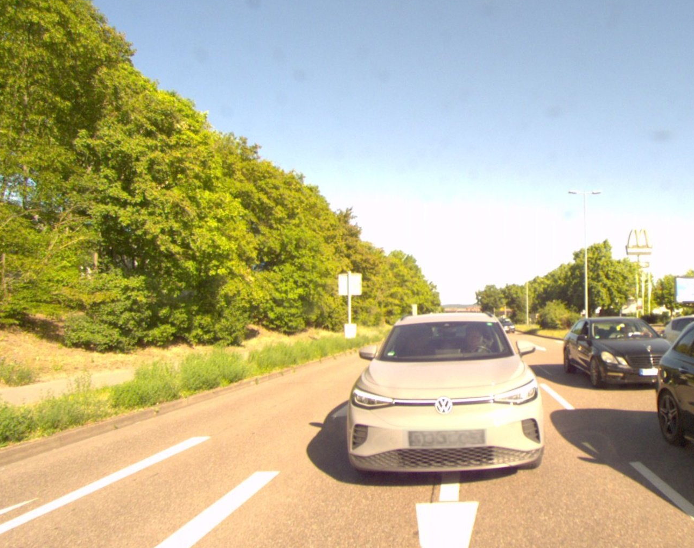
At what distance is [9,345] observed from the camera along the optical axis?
15090mm

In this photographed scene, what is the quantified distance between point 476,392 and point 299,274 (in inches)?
1041

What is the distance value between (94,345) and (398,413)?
567 inches

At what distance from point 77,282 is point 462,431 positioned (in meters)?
15.0

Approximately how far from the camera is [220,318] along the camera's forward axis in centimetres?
2219

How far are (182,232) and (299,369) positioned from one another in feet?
18.3

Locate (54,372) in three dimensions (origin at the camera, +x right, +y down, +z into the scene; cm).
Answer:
(-687, 251, 1395)

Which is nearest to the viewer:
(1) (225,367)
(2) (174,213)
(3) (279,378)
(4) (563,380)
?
(4) (563,380)

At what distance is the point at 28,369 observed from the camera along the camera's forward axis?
543 inches

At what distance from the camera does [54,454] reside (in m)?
7.37

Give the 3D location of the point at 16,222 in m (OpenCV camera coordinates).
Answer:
(-9.32, -1.39, 17.49)

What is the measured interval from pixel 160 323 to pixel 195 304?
2516 mm

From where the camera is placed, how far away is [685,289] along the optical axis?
150ft

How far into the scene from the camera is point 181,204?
16297mm

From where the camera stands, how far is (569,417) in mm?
7195

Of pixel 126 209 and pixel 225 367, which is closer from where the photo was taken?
pixel 225 367

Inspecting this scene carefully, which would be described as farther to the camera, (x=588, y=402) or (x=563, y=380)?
(x=563, y=380)

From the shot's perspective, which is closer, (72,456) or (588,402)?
(72,456)

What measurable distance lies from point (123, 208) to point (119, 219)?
171 centimetres

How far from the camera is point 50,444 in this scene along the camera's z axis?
24.7ft

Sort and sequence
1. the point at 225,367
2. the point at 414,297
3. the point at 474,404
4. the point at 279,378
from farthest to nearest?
the point at 414,297, the point at 279,378, the point at 225,367, the point at 474,404

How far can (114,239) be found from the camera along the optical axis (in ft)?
55.2

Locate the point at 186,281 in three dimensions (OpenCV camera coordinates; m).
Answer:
(-5.22, 0.37, 18.81)
